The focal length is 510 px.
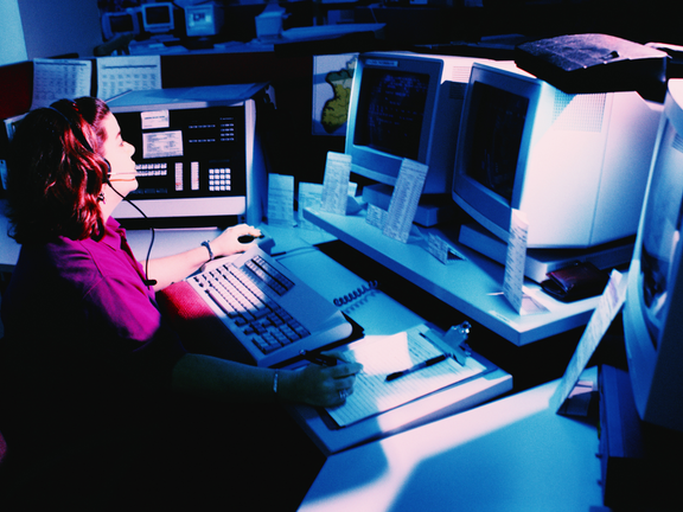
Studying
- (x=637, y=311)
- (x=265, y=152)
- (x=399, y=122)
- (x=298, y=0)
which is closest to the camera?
(x=637, y=311)

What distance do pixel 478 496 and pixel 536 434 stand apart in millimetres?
181

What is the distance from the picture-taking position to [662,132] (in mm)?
760

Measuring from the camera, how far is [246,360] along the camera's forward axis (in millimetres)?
1034

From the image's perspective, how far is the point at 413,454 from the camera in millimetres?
857

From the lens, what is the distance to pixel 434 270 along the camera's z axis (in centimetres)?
117

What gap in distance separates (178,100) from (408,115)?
82 centimetres

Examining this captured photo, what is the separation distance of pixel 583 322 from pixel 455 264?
0.96 ft

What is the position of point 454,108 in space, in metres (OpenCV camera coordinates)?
(0.29, -0.38, 1.33)

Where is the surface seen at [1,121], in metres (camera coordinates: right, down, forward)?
(-1.22, -0.48, 1.76)

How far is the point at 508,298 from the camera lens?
102cm

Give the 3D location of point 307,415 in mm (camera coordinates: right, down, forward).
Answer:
(-61, 285, 908)

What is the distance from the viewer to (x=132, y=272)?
115 cm

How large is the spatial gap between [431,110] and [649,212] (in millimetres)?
664

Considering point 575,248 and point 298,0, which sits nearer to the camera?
point 575,248

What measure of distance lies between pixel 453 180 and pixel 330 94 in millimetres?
770

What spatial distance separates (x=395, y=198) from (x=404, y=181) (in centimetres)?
6

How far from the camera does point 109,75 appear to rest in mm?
2151

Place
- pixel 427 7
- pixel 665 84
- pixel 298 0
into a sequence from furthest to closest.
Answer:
pixel 298 0, pixel 427 7, pixel 665 84

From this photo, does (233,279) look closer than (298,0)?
Yes

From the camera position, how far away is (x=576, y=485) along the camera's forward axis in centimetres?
80

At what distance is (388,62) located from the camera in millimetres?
1432

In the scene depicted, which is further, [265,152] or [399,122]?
[265,152]
